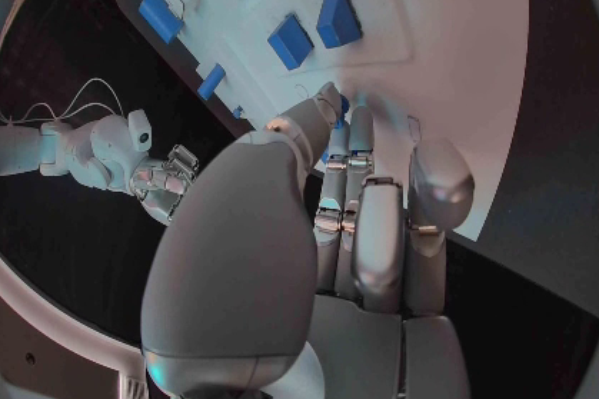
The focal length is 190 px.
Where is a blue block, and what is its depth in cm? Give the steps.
Pixel: (290, 43)
Edge pixels: (280, 26), (303, 59)
Apparent span = sqrt((303 - 280)**2 + (59 - 26)**2) = 40 px
True span ~ 2.0 cm
Distance from the camera = focal length * true span / apparent span = 190 * 2.0 / 40 = 9.5 cm
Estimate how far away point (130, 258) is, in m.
0.702
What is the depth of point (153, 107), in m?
0.567
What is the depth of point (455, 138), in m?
0.093
